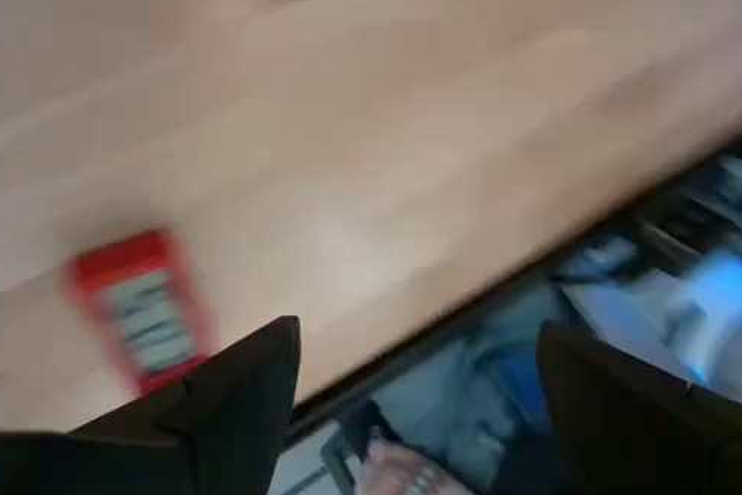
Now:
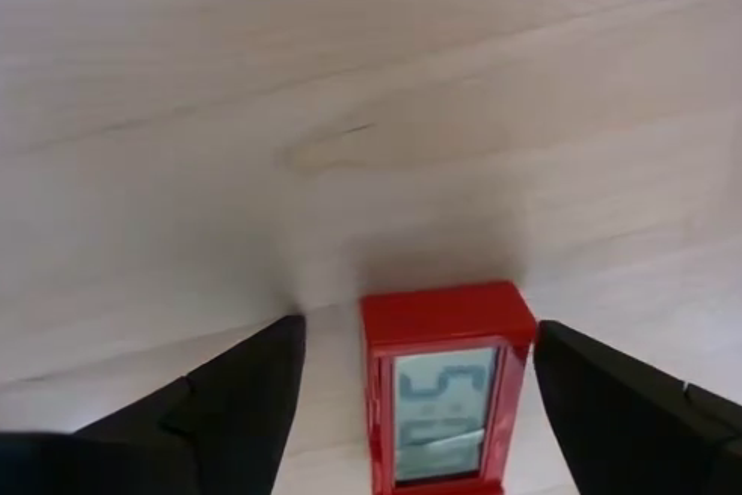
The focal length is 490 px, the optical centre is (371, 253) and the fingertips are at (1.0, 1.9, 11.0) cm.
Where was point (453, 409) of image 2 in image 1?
[159, 315]
